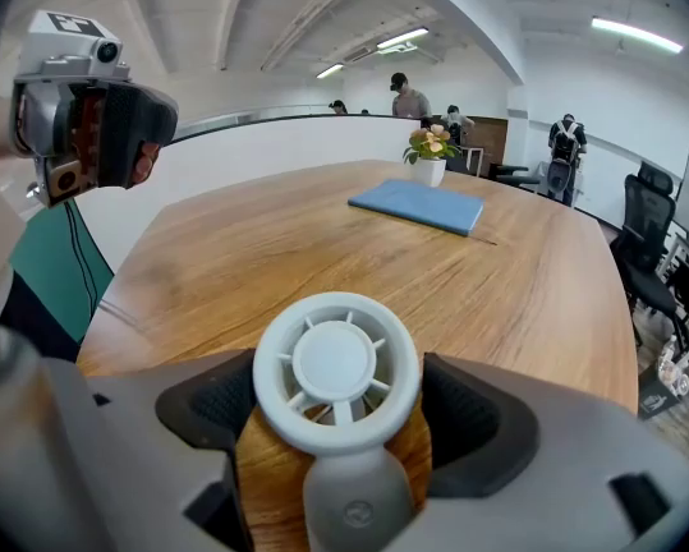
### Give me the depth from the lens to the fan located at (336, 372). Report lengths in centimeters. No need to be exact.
roughly 7 cm

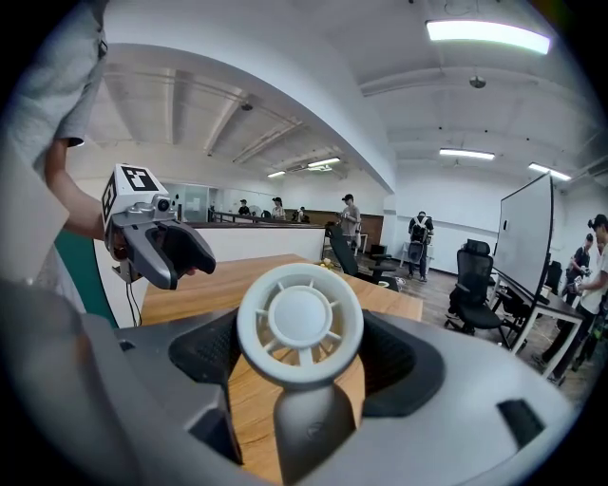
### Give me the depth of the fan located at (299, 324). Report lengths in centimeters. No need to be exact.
roughly 7 cm

